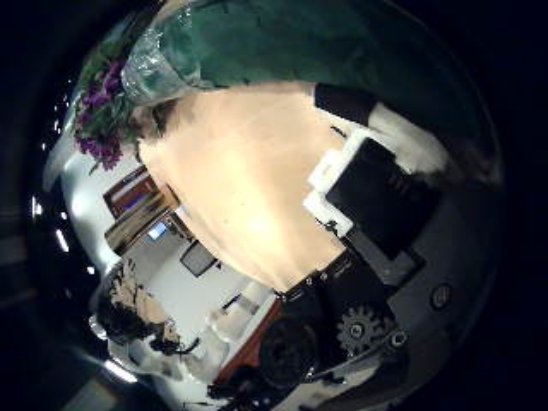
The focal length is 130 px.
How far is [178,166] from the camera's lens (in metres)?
0.219

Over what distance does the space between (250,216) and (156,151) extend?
13.44 inches

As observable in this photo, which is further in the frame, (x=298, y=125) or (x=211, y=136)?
(x=211, y=136)

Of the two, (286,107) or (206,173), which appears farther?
(206,173)

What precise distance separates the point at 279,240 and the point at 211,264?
80.03 inches

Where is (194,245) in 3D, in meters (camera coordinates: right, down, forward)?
(-1.141, 0.657, 1.738)

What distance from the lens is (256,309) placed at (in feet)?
1.362

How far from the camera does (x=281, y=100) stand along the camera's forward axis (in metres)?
0.066

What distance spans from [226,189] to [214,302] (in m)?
2.347

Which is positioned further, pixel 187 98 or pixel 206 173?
pixel 206 173

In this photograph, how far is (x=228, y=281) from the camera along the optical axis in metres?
1.943

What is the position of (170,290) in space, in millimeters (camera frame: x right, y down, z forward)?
(-1697, 1503, 1573)

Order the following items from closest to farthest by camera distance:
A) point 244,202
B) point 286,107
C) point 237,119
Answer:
point 286,107
point 237,119
point 244,202

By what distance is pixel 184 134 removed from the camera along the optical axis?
0.478 feet

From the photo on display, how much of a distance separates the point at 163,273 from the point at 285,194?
2727mm

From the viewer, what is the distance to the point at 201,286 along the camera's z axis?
1.782 metres

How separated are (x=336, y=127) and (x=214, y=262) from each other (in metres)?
2.160

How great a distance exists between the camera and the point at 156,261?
163.8cm

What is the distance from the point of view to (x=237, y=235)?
241 millimetres

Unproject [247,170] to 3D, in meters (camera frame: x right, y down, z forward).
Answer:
(-0.021, -0.030, 0.119)

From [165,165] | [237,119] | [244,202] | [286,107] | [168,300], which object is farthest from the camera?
[168,300]

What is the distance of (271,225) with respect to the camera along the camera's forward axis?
15.1 cm

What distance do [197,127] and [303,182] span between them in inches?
5.15
